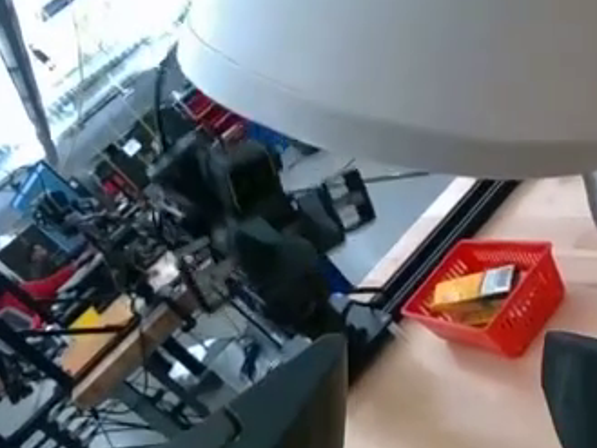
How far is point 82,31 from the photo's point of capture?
484.7 centimetres

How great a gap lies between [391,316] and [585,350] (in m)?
0.66

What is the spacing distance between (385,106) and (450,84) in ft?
0.08

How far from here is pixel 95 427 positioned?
1.92 metres

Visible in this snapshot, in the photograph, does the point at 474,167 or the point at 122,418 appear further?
the point at 122,418

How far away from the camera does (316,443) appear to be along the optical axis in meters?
0.08

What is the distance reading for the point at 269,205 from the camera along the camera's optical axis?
1.754 feet

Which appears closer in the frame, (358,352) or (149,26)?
(358,352)

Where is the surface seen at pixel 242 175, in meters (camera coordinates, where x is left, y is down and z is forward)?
(0.046, -0.042, 0.531)

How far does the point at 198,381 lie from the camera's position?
10.273ft

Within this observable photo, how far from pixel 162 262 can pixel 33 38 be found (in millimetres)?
3251

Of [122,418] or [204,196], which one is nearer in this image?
[204,196]

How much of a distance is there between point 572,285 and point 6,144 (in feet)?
16.77

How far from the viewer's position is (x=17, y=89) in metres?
4.91

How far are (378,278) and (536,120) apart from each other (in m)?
0.66

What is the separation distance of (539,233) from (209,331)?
3089 mm

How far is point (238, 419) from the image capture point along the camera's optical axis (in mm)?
71

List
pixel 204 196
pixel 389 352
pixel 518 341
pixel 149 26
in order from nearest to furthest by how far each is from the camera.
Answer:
pixel 518 341 < pixel 204 196 < pixel 389 352 < pixel 149 26

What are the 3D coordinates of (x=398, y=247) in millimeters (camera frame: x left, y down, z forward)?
(-157, 37, 911)

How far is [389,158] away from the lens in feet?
0.66

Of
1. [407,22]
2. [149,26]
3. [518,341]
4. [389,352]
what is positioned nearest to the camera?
[407,22]

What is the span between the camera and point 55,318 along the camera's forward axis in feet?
9.40

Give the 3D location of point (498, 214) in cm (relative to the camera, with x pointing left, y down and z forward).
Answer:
(-27.0, -1.3, 76.8)
